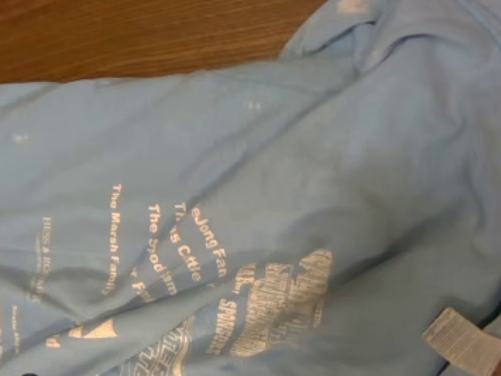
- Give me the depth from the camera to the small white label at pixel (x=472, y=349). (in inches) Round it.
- approx. 11 inches
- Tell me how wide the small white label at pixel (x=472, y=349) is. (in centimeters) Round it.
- approx. 3 centimeters
